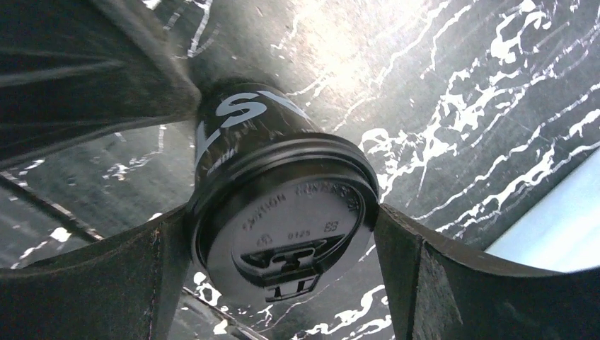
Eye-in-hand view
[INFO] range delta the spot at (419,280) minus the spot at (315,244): -42 millimetres
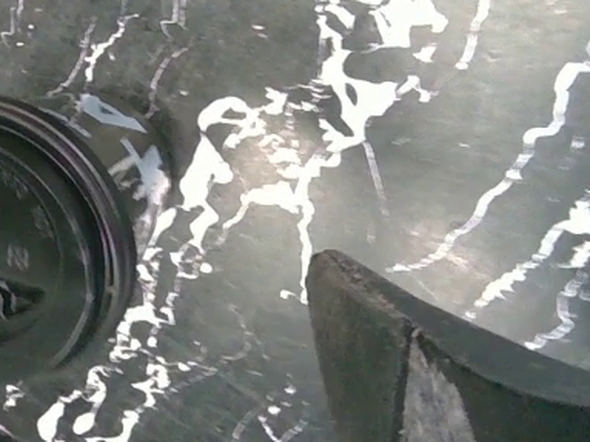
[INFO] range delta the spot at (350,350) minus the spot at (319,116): -135 millimetres
